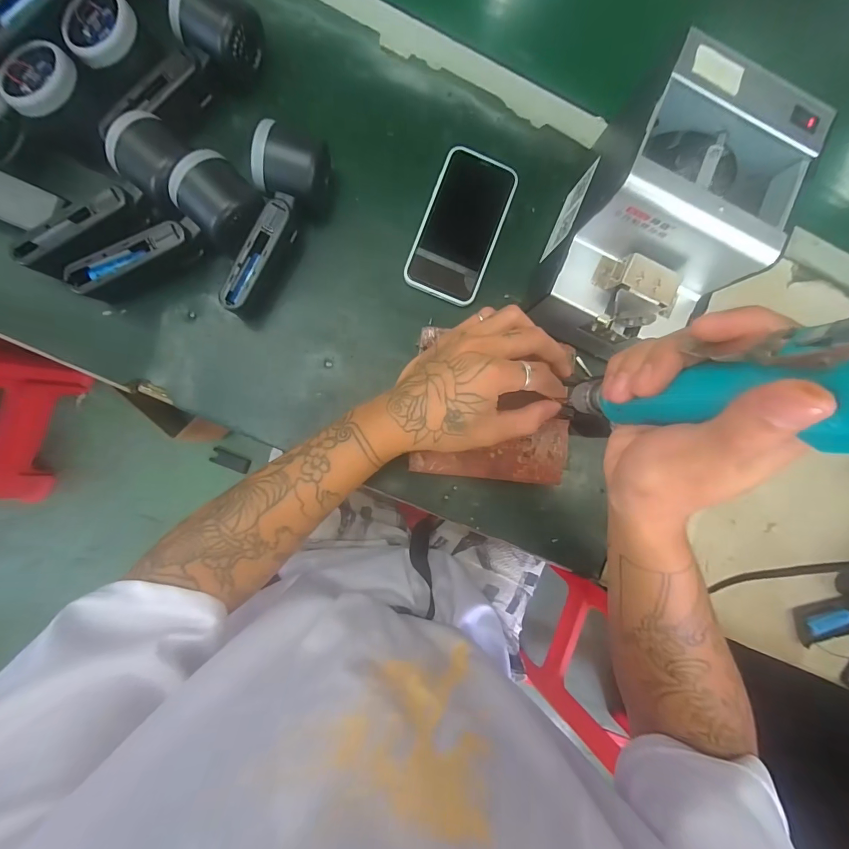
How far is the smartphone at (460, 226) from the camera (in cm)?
38.2
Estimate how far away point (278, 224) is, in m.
0.315
